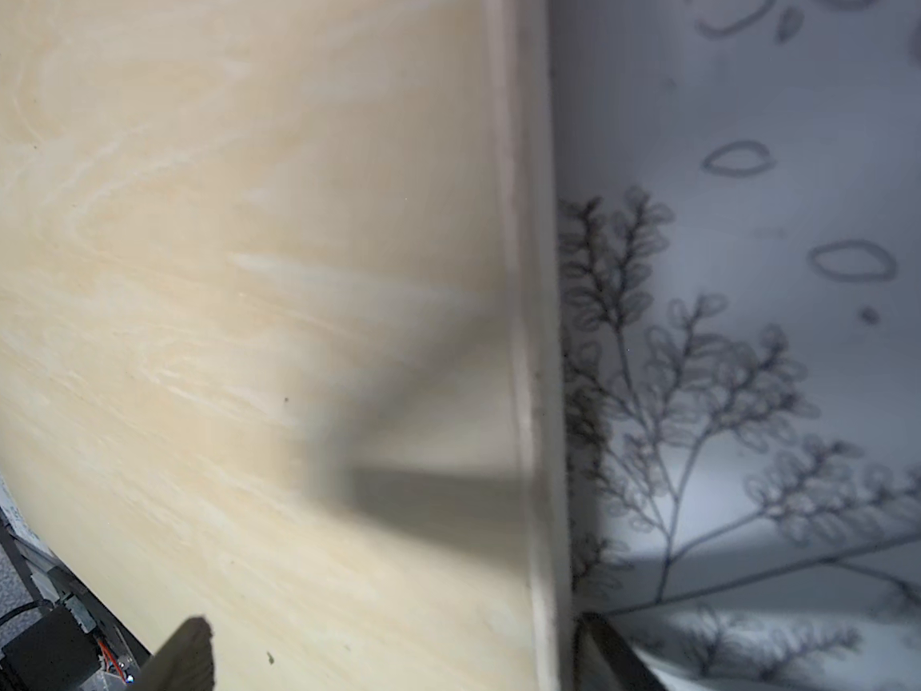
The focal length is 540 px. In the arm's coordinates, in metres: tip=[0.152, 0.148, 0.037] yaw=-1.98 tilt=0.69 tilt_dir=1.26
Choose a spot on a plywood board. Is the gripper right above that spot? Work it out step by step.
Plywood board: pixel (178, 93)
Going straight down, the gripper lands at: (434, 590)
Gap right in the image: about -0.053 m
Gap up in the image: about 0.080 m
Image right, in the arm's axes = (cos(yaw), sin(yaw)) = (cos(-1.98), sin(-1.98)) = (-0.398, -0.917)
Image up, in the arm's axes = (-sin(yaw), cos(yaw)) = (0.917, -0.398)
Move = gap right * image right + gap up * image up = -0.053 * (-0.398, -0.917) + 0.080 * (0.917, -0.398) = (0.094, 0.017) m
Target = tip + move = (0.152, 0.148) + (0.094, 0.017) = (0.246, 0.165) m
Distance to move = sqrt(0.094^2 + 0.017^2) = 0.096 m
Lined up (within 0.02 m)? 0.096 >= 0.02, so no
